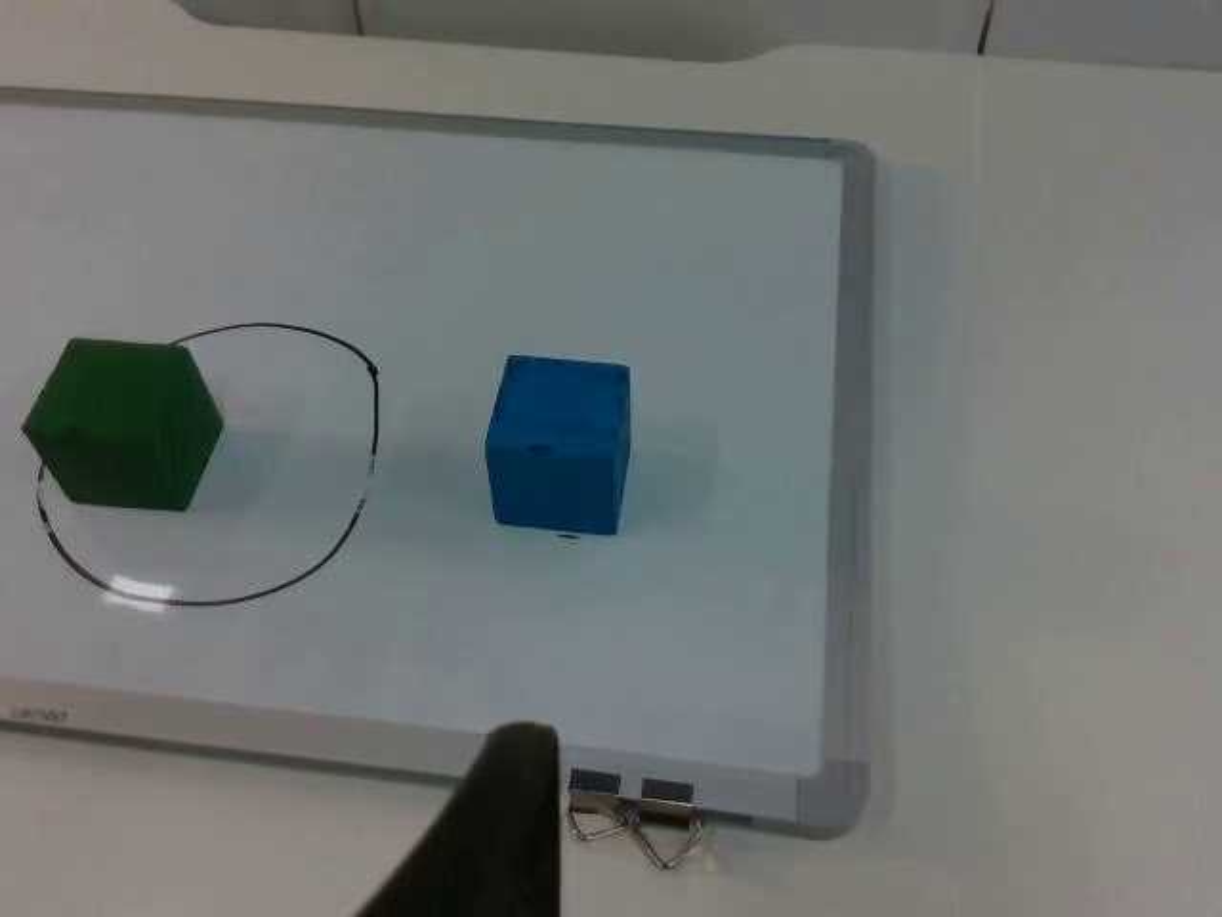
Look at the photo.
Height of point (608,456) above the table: 52 millimeters
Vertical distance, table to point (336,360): 0 millimeters
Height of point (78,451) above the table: 43 millimeters
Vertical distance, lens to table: 375 millimeters
